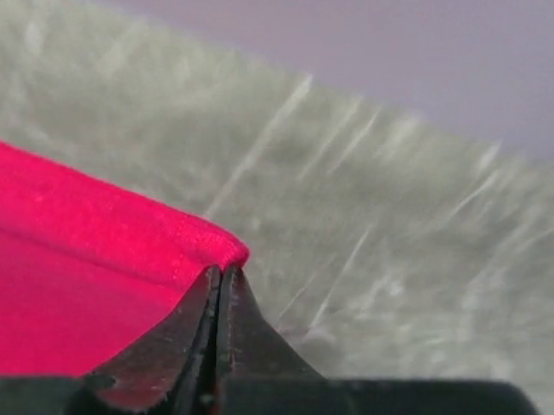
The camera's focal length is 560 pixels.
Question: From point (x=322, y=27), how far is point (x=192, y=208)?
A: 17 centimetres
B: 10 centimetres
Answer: A

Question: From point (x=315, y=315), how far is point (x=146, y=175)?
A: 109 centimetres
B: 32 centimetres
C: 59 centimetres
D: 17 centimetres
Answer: D

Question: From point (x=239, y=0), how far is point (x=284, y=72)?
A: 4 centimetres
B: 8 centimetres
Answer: B

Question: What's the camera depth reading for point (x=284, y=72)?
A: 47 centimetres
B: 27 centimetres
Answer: A

